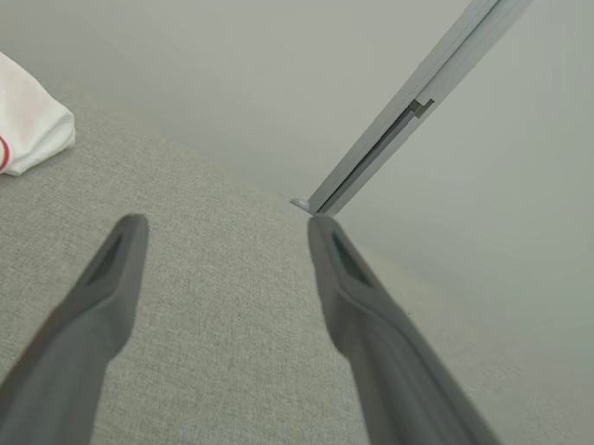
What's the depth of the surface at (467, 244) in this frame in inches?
Estimated at 33.6in.

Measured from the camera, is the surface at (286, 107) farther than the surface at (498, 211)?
No

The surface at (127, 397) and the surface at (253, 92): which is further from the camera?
The surface at (253, 92) is farther.

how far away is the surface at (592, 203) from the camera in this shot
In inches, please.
I'd estimate 31.7in.

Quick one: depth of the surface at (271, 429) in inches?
Its depth is about 9.3in.

